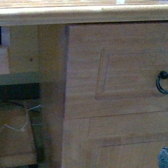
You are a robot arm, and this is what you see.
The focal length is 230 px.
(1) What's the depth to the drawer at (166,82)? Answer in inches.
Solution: About 20.1 in from the camera.
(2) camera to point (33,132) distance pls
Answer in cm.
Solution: It's roughly 127.9 cm from the lens.
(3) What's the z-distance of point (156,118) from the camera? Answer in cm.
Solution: It's about 56.8 cm away.
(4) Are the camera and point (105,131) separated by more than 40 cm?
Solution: yes
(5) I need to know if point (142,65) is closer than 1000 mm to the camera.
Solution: yes
